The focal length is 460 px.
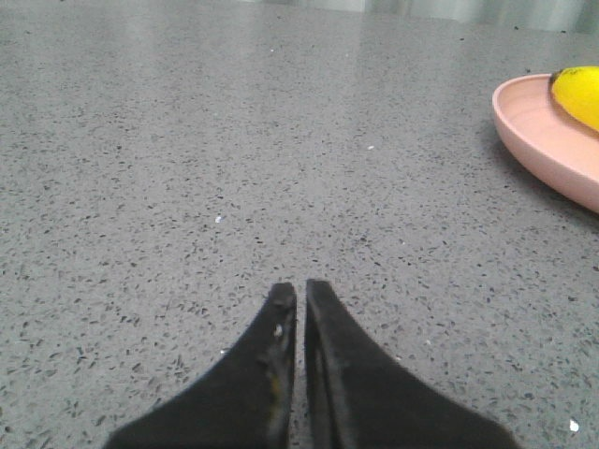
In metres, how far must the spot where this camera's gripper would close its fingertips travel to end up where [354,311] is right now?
0.067

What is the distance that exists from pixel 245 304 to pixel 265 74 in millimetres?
263

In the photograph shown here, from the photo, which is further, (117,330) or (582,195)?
(582,195)

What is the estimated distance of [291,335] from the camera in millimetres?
85

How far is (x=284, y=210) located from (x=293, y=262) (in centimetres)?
3.8

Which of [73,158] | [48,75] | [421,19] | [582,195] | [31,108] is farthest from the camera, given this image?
[421,19]

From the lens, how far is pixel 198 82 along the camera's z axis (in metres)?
0.365

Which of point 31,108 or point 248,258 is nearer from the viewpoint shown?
point 248,258

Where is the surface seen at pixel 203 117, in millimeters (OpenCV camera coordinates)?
(-65, -60, 313)

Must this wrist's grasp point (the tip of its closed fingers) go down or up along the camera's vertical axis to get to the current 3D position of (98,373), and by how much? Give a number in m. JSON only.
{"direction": "down", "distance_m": 0.021}

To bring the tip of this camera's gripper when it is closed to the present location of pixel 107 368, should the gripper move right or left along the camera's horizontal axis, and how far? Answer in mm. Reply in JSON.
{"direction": "left", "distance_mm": 62}

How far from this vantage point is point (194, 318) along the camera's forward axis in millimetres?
170

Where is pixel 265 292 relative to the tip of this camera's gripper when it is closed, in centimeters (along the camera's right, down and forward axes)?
(-1.4, 0.2, 6.8)

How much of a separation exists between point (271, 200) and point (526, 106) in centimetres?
21.4

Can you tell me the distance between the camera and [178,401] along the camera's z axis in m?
0.063

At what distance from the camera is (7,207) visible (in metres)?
0.217

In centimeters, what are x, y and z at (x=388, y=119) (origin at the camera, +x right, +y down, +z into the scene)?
(6.4, -6.3, 33.3)

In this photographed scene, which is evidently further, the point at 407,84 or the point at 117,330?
the point at 407,84

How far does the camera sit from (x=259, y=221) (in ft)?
0.728

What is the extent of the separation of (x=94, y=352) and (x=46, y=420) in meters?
0.025

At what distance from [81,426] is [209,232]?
0.310ft

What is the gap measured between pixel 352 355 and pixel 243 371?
0.060 feet

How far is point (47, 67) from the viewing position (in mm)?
368

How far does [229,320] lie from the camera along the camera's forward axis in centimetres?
17.1

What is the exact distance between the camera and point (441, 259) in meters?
0.209

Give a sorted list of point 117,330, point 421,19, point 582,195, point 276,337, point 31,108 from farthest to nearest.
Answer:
point 421,19
point 31,108
point 582,195
point 117,330
point 276,337

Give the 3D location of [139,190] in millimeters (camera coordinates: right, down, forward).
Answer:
(-82, -8, 236)
